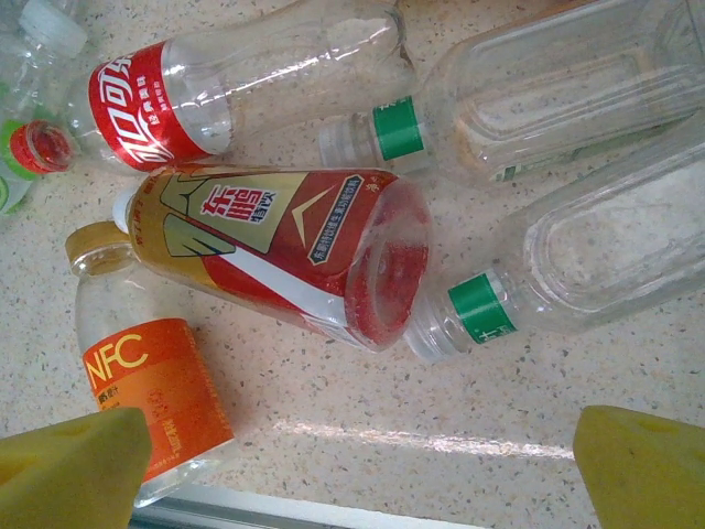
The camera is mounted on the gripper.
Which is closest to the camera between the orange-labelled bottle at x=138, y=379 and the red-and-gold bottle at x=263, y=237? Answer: the red-and-gold bottle
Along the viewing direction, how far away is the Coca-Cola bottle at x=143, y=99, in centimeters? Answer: 21.2 cm
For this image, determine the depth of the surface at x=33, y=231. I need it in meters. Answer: 0.311 m
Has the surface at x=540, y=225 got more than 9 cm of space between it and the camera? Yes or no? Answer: yes
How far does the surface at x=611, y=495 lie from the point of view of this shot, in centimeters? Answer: 8.2 cm
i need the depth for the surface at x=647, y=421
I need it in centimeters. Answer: 8.1 cm
